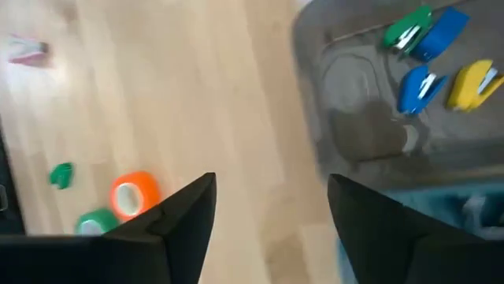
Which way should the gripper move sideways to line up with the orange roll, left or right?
left
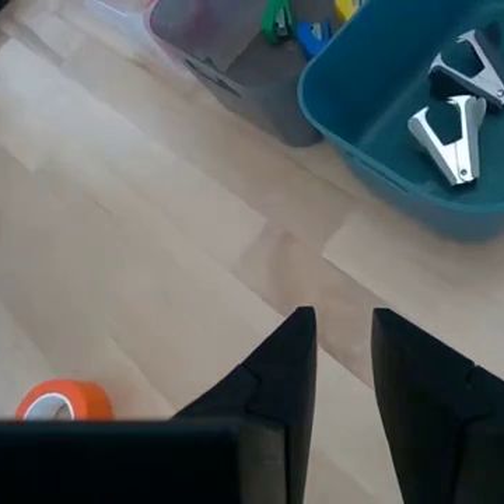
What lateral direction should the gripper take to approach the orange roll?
left
